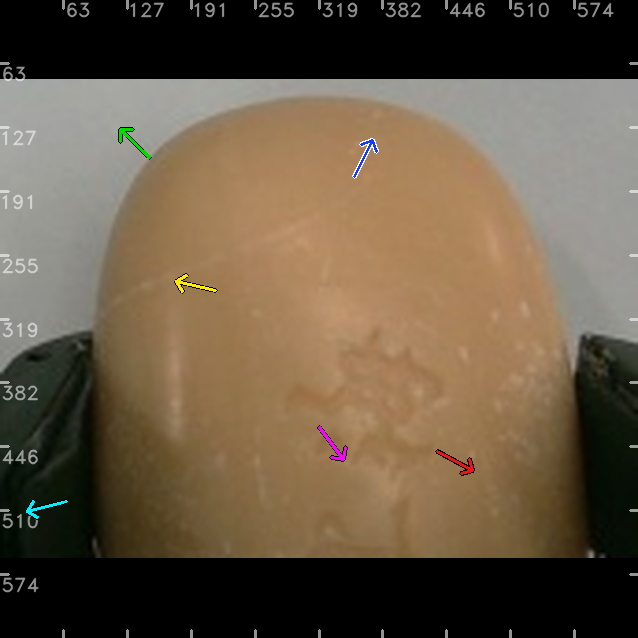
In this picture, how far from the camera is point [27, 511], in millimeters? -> 68
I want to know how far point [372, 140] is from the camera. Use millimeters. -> 92
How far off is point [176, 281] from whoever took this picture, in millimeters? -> 84
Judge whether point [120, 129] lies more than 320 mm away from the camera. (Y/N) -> N
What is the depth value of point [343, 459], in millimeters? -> 77
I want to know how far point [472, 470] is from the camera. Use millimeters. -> 80
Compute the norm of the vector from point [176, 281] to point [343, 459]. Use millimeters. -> 25
